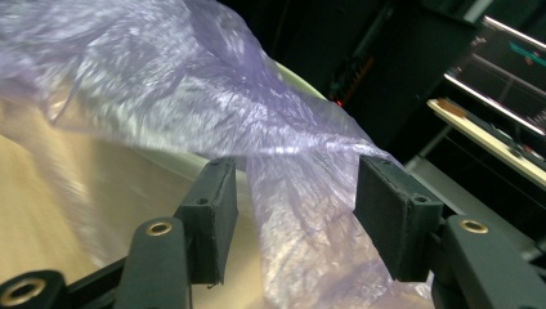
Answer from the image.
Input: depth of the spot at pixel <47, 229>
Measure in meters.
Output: 0.26m
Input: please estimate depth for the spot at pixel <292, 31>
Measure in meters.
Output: 1.51m
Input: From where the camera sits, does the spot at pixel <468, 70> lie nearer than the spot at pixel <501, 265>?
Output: nope
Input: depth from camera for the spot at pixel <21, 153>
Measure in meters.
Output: 0.31m
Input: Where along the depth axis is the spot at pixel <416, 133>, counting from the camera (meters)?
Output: 1.76m
